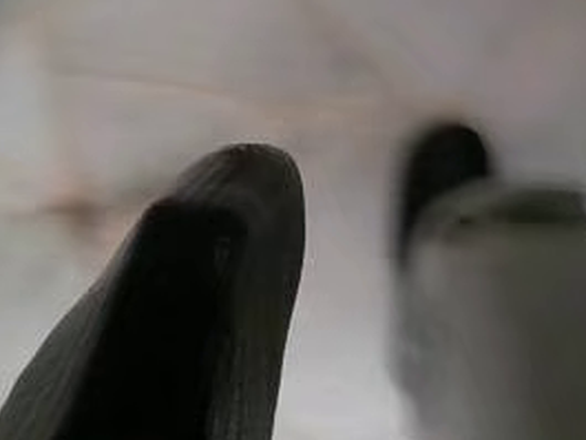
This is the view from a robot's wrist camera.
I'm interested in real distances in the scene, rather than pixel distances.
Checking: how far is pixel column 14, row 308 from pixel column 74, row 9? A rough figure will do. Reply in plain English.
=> 221 millimeters
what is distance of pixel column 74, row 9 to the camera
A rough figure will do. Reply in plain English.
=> 651 millimeters from the camera.
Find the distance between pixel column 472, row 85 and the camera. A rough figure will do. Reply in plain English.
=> It's roughly 628 millimeters from the lens.
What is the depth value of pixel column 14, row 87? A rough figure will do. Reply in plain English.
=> It's about 664 millimeters away.
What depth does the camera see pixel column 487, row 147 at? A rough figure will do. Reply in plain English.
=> About 634 millimeters from the camera.
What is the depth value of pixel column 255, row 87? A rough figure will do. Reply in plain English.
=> 643 millimeters from the camera.
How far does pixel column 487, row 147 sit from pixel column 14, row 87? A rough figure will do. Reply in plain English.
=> Close to 342 millimeters.
